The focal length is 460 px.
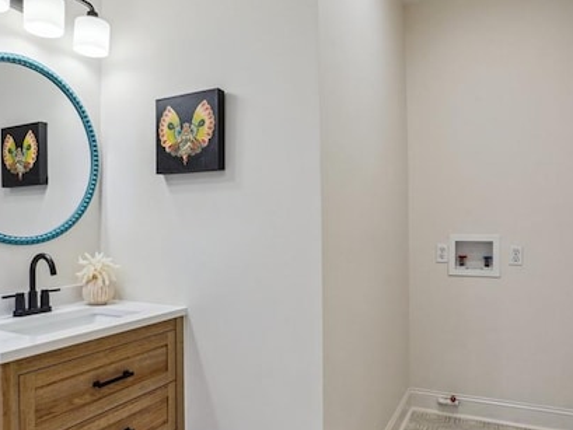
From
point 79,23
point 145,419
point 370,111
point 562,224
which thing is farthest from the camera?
point 562,224

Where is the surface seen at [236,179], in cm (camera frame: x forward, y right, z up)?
(173, -19, 13)

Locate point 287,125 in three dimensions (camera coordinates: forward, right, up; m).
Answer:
(1.63, 0.00, 0.32)

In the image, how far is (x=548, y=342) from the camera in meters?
2.68

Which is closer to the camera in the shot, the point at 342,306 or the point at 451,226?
the point at 342,306

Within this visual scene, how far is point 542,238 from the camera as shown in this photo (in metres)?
2.69

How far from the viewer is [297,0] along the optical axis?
1.63 m

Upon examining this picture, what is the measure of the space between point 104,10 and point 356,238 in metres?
1.56

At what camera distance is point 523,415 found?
2.69 m

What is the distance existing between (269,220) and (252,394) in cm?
65

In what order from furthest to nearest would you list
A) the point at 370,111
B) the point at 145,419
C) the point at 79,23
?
the point at 370,111 > the point at 79,23 > the point at 145,419

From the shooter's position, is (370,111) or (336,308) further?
(370,111)

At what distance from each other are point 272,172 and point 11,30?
1.15 metres

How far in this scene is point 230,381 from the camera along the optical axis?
67.8 inches

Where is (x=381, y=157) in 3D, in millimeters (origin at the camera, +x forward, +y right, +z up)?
(2388, 487, 295)

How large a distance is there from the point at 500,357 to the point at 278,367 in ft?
5.76

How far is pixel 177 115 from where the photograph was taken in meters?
1.82

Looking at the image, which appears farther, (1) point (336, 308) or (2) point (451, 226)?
(2) point (451, 226)

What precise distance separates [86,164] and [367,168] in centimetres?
128

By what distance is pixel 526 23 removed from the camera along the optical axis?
276cm

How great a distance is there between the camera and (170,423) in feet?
5.52

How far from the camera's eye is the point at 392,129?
2.66 metres

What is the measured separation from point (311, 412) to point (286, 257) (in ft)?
1.78
